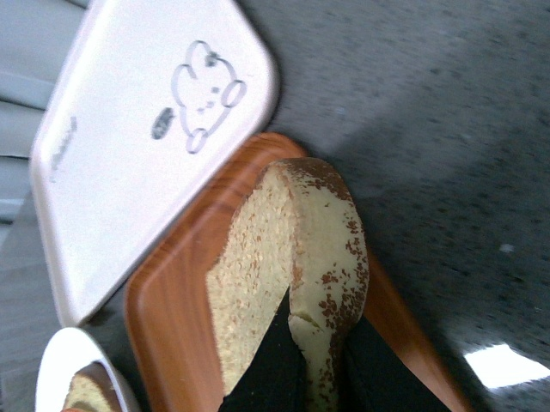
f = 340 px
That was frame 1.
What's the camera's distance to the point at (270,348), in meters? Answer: 0.069 meters.
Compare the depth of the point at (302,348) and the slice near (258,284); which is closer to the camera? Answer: The point at (302,348).
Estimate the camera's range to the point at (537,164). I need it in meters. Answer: 0.123 meters.
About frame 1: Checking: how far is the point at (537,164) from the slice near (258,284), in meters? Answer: 0.113 meters.
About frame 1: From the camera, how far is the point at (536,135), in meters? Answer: 0.123 meters.
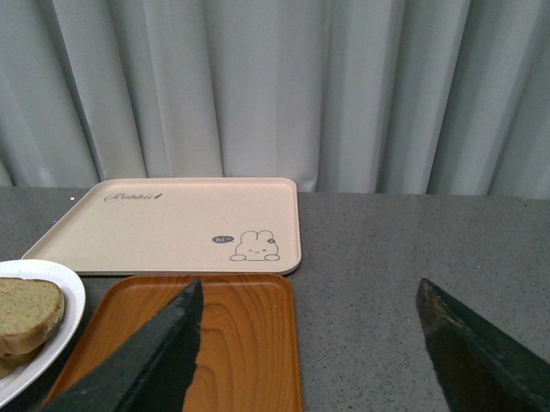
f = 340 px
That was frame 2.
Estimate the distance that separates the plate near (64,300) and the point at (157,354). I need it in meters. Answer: 0.377 meters.
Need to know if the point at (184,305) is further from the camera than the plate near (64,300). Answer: No.
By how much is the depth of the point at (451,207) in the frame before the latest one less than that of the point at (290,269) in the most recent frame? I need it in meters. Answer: 0.300 meters.
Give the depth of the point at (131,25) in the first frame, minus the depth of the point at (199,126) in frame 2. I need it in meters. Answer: -0.283 meters.
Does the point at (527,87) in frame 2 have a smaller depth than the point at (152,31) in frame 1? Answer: No.
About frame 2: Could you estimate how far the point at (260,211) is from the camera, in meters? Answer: 0.577 meters.
